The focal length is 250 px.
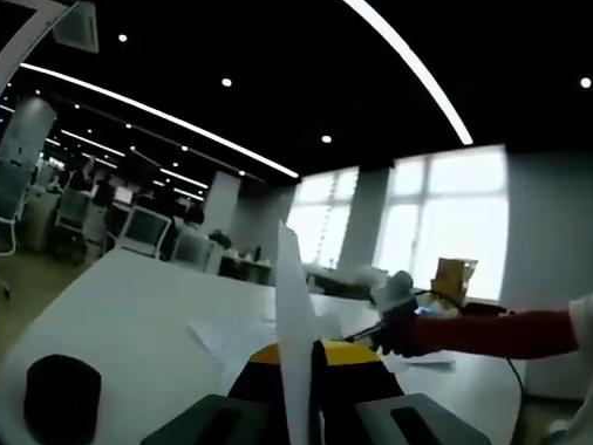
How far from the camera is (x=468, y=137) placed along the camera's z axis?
207.1 cm

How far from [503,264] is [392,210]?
5.703 feet

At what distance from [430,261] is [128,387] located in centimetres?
298.0

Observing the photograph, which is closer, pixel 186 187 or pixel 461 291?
pixel 461 291

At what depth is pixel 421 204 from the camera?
290.7 cm

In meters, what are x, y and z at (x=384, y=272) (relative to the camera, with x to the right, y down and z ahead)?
(1.039, 0.588, 2.737)

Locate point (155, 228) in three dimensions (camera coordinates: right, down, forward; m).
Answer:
(-1.316, 0.059, 2.025)

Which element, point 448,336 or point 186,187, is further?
point 186,187

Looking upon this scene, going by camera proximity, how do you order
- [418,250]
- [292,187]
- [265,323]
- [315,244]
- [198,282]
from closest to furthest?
[265,323] → [198,282] → [418,250] → [315,244] → [292,187]

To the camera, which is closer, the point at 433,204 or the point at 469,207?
the point at 469,207

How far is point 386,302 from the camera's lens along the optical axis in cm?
37.6

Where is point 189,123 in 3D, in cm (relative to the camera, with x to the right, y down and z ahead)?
(-180.0, -163.8, 359.7)

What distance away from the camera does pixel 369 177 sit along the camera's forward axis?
3.76 metres

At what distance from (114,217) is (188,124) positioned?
228.8 centimetres

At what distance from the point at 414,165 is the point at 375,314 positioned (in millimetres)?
2750

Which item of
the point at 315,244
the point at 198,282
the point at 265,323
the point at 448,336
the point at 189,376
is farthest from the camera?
the point at 315,244

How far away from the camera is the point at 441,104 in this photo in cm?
180.9

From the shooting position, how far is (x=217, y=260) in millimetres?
3186

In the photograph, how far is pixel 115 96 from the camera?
2805 millimetres

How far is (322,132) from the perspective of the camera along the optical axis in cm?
391.4

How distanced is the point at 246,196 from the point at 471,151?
19.005 ft

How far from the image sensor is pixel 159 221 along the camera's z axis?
2046mm

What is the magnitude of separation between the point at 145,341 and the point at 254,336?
8.88 inches
